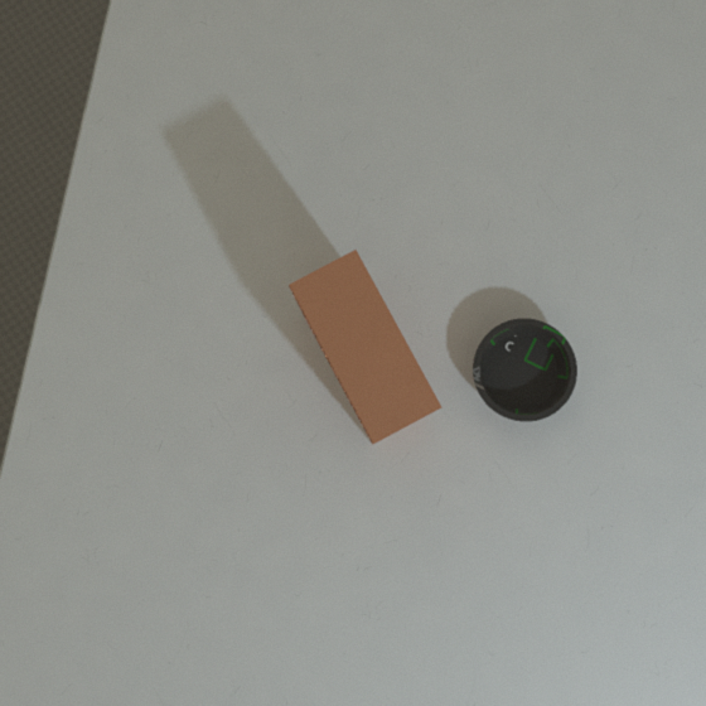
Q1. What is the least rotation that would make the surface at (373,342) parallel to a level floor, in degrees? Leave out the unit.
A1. 0

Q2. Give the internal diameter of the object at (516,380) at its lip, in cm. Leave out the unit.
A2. 4.8

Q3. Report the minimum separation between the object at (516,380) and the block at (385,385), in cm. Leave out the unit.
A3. 2.6

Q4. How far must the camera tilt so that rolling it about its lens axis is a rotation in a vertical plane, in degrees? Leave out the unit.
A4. 84

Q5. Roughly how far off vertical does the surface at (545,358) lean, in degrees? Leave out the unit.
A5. 89

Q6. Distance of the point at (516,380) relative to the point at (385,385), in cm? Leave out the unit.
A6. 10.2

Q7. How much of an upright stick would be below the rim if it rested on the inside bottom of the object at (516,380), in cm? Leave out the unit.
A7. 1.3

